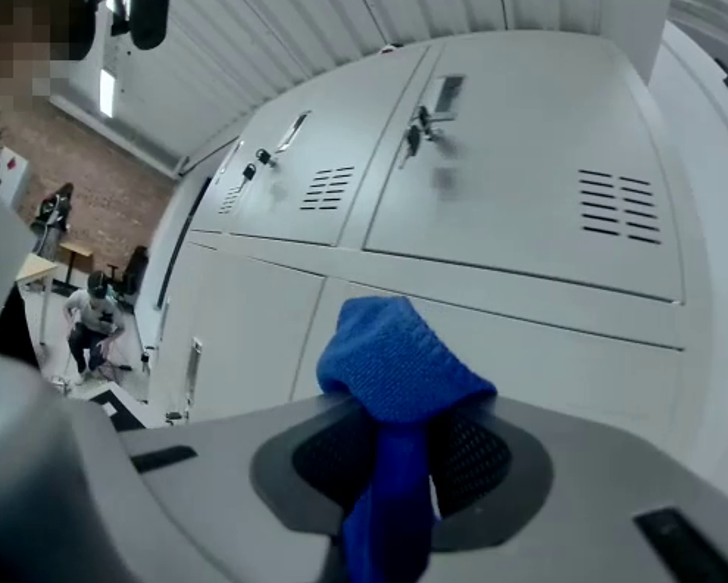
> Where along the depth axis is the surface at <559, 290>, counting from the camera in mm? Tell me briefly.
111 millimetres from the camera.
> cloth visible?
yes
